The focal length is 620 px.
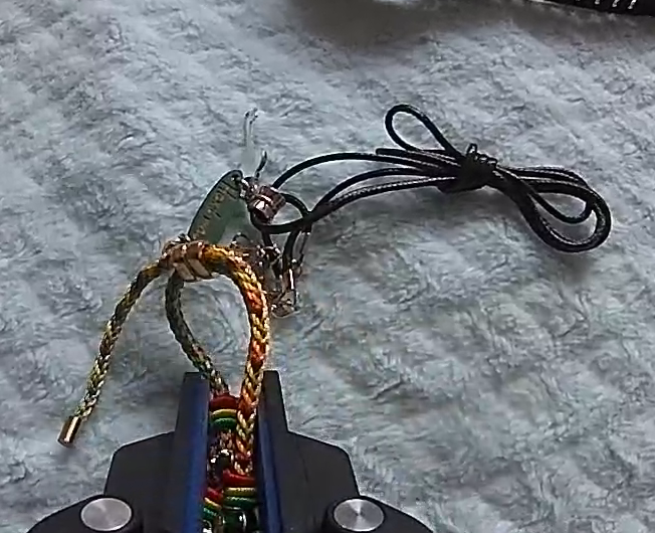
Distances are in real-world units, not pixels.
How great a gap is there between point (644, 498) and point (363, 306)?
0.259 ft

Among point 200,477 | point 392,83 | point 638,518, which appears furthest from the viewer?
point 392,83

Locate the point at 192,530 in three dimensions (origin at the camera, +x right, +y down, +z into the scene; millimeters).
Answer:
(-17, 35, 75)

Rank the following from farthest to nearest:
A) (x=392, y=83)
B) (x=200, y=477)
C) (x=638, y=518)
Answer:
(x=392, y=83)
(x=638, y=518)
(x=200, y=477)

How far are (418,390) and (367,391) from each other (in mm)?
11

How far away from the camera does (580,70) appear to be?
0.540ft

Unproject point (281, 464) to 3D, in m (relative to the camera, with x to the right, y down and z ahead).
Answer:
(-0.006, 0.029, 0.089)

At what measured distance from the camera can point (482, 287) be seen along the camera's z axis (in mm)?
137

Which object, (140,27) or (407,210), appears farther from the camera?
(140,27)

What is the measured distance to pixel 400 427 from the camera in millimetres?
125

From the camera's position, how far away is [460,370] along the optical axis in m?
0.130

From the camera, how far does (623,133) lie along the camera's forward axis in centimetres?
15.6

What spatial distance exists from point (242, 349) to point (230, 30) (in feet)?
0.319

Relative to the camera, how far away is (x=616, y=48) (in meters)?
0.169

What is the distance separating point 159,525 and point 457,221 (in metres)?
0.097

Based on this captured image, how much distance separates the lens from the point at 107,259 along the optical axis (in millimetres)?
140

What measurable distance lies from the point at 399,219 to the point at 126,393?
0.240ft

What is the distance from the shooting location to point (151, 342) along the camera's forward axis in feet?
0.431

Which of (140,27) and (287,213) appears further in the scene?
(140,27)

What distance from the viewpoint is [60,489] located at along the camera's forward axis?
119 millimetres

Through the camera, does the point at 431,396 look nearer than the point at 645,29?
Yes

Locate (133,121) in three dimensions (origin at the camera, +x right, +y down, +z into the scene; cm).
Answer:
(-5.1, -3.9, 15.6)

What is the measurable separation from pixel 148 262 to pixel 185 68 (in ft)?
0.200
